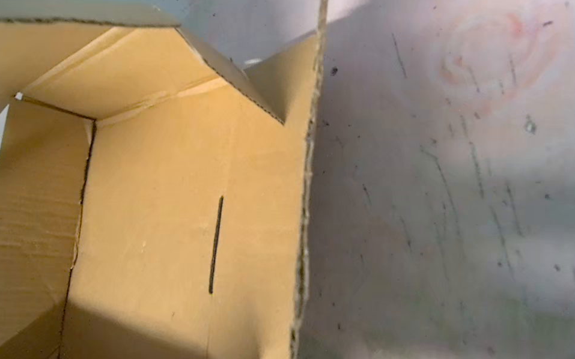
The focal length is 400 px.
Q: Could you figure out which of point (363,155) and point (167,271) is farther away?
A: Point (167,271) is the farther one.
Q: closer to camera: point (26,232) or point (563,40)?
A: The closer one is point (563,40).
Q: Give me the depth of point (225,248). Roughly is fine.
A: Roughly 0.17 m from the viewpoint.
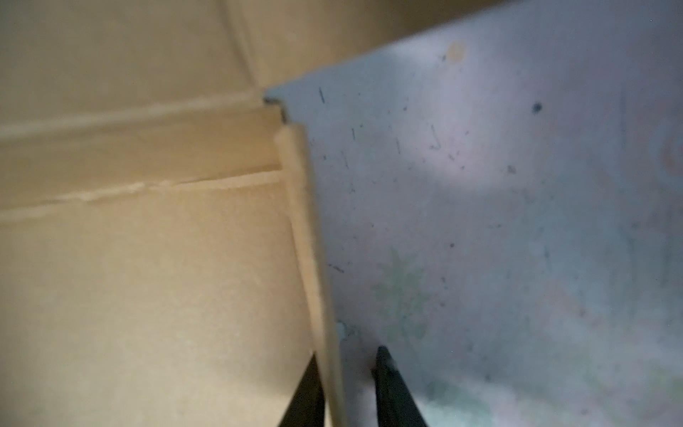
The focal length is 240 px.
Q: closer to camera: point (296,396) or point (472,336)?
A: The closer one is point (296,396).
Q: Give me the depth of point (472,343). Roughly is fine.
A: Roughly 0.09 m from the viewpoint.
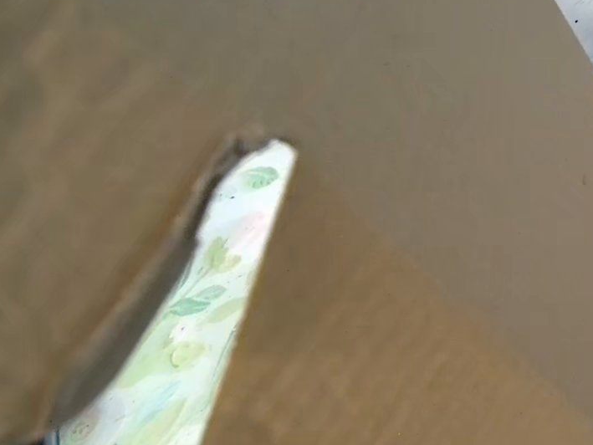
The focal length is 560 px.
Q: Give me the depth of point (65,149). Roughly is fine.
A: Roughly 0.06 m from the viewpoint.
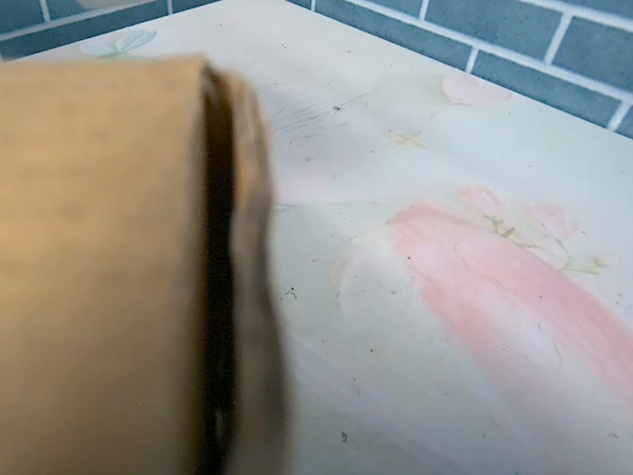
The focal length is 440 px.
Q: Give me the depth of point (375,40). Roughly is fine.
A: Roughly 0.47 m from the viewpoint.
